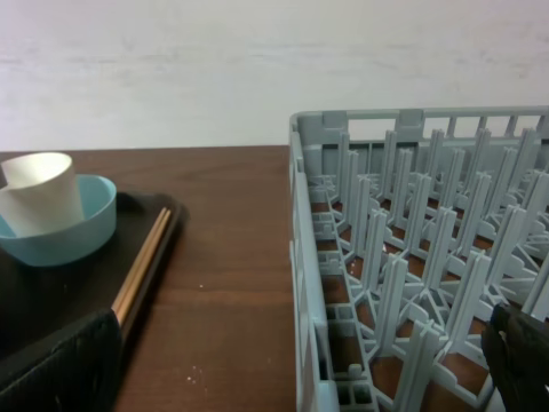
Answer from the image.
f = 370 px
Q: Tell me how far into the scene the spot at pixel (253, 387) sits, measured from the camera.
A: 258 millimetres
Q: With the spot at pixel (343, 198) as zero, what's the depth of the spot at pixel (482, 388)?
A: -208 millimetres
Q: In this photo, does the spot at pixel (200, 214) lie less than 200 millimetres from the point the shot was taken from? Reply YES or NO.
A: NO
